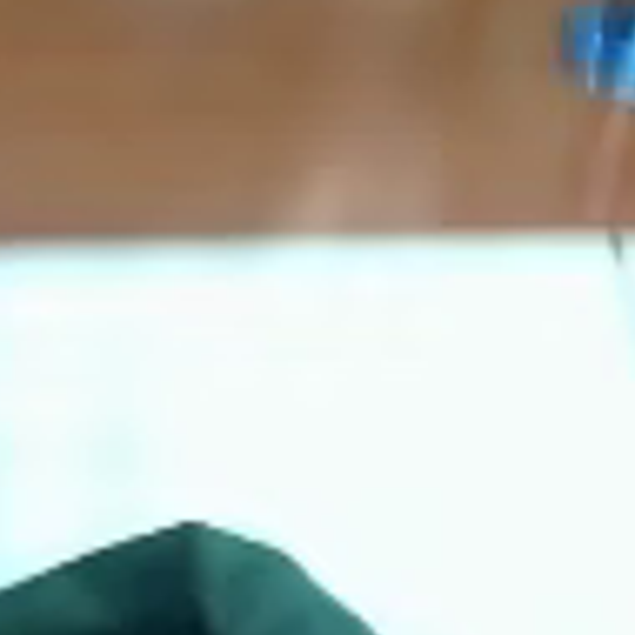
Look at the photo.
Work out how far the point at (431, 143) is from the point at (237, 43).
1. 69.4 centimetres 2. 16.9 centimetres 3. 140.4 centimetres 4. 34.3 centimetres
2. 16.9 centimetres

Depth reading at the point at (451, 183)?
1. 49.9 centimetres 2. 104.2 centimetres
2. 104.2 centimetres

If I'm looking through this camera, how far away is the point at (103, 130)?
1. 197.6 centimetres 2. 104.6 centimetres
2. 104.6 centimetres

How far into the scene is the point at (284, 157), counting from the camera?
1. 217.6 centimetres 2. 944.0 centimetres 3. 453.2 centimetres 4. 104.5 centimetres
4. 104.5 centimetres

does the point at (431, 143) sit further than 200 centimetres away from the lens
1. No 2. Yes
1. No

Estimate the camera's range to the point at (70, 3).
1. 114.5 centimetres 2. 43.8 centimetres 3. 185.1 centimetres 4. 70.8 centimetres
1. 114.5 centimetres

